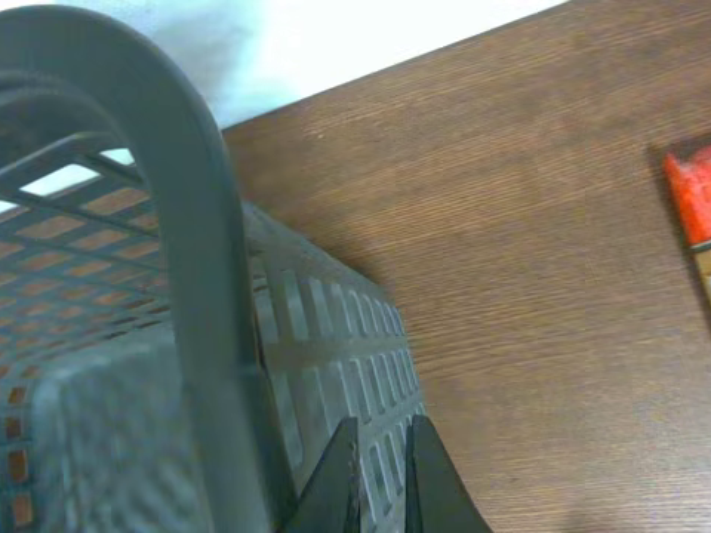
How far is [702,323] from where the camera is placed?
291 mm

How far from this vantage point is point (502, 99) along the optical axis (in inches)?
14.01

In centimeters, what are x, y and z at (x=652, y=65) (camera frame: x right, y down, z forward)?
(20.7, -14.0, 31.8)

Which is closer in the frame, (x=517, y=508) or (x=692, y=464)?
(x=692, y=464)

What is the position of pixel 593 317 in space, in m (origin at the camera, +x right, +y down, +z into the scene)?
(0.163, 0.035, 0.316)

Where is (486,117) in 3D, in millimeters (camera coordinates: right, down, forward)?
(100, -113, 359)

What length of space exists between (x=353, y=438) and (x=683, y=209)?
0.977 feet

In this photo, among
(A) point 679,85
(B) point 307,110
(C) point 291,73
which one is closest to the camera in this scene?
(A) point 679,85

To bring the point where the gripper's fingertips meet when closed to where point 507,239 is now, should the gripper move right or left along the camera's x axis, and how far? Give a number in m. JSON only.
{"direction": "right", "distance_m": 0.104}

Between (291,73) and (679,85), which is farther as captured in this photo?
(291,73)

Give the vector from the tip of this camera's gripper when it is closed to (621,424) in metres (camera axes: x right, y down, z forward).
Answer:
(0.168, 0.069, 0.208)

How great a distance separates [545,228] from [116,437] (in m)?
0.388

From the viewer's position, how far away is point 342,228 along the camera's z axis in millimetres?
394

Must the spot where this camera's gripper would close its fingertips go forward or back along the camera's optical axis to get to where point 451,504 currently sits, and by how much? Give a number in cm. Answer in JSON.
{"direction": "back", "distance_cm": 3.3}

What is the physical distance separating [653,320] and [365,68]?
288 mm

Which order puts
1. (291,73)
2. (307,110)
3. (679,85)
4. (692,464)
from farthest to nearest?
(307,110)
(291,73)
(679,85)
(692,464)

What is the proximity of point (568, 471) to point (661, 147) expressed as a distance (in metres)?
0.229

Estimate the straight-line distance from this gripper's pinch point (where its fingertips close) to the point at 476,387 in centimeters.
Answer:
26.5

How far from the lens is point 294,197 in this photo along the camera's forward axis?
0.415m

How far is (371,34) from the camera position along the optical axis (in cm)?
35.2

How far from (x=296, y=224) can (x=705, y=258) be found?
0.297 meters

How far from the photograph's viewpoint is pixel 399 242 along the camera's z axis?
1.230 feet

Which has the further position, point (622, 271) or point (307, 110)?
point (307, 110)

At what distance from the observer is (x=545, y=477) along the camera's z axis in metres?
0.317

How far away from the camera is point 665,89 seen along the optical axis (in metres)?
0.313

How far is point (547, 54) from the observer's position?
346 millimetres

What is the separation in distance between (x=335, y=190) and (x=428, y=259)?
0.100 m
